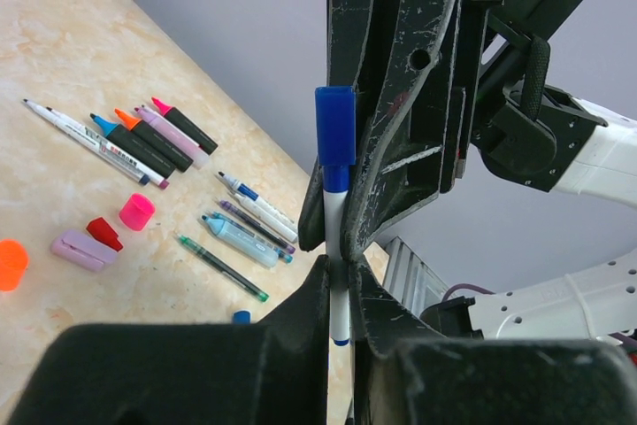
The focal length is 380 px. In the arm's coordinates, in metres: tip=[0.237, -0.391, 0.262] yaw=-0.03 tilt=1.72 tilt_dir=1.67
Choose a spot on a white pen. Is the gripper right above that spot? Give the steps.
White pen: pixel (79, 127)
Where the gripper would land: (342, 262)
Error right in the image ~ -0.164 m
Error up in the image ~ 0.253 m
Image right, in the arm's axes = (cos(yaw), sin(yaw)) = (cos(-0.03), sin(-0.03)) = (1.000, -0.030)
Image up, in the arm's axes = (-sin(yaw), cos(yaw)) = (0.030, 1.000)
Move = error right * image right + error up * image up = -0.164 * (1.000, -0.030) + 0.253 * (0.030, 1.000) = (-0.156, 0.258) m
Target = tip + move = (0.237, -0.391) + (-0.156, 0.258) = (0.081, -0.133) m
Distance to move = sqrt((-0.156)**2 + 0.258**2) = 0.301 m
Lined up (within 0.02 m)? 0.301 >= 0.02, so no
